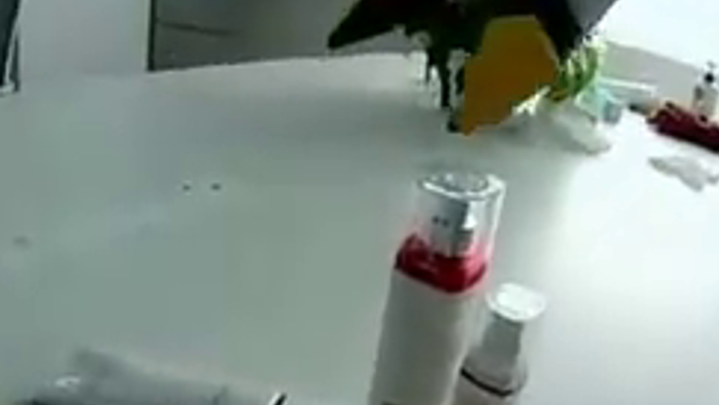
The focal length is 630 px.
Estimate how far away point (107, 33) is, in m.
2.873
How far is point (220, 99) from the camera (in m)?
1.044
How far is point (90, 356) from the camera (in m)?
0.384
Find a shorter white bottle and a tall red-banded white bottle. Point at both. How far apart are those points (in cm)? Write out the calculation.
Shorter white bottle: at (492, 373), depth ≈ 27.8 cm
Tall red-banded white bottle: at (439, 270), depth ≈ 28.2 cm
Difference in the image plane ≈ 5.4 cm
Depth difference = 28.2 - 27.8 = 0.4 cm
Straight-line distance = √(difference in the image plane² + depth difference²) = √(5.4² + 0.4²) = 5.4 cm
